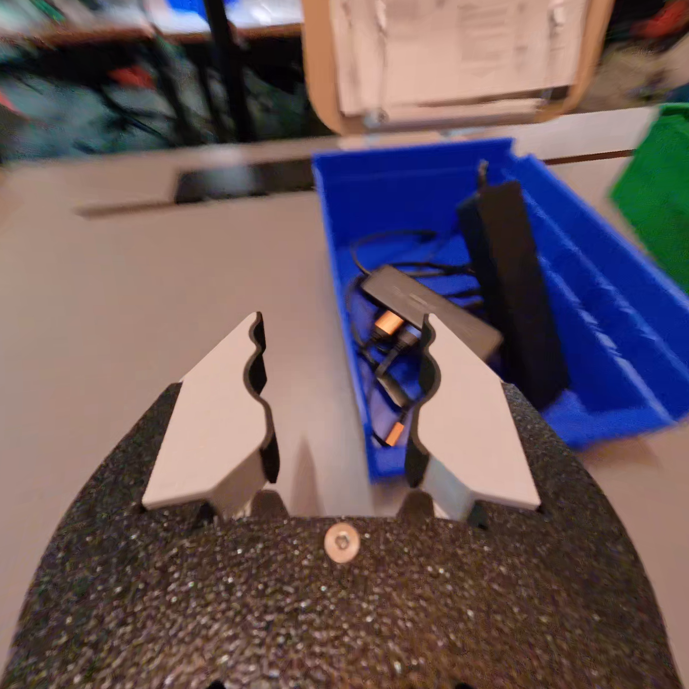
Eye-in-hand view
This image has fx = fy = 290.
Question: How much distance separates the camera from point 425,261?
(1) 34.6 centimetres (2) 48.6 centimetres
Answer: (1) 34.6 centimetres

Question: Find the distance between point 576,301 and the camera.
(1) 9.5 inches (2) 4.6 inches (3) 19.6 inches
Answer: (1) 9.5 inches

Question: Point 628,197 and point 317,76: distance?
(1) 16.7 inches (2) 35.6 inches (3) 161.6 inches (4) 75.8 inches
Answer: (1) 16.7 inches

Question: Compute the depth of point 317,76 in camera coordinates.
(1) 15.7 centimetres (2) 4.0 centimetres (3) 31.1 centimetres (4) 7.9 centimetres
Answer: (3) 31.1 centimetres

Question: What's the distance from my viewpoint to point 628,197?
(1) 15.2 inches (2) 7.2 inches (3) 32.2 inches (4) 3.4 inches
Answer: (1) 15.2 inches

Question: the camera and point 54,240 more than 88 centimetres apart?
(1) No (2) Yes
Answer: (1) No

